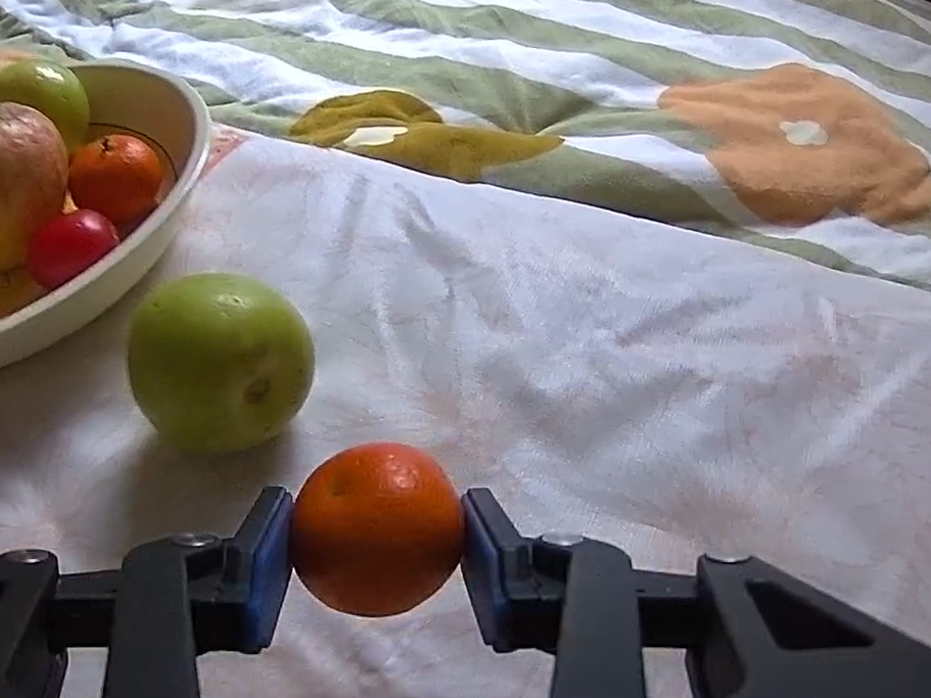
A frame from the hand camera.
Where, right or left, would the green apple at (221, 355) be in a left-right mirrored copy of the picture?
right
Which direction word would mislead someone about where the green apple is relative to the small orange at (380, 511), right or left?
right
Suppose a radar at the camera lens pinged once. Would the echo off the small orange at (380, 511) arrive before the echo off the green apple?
yes
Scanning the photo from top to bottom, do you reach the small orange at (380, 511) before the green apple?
no
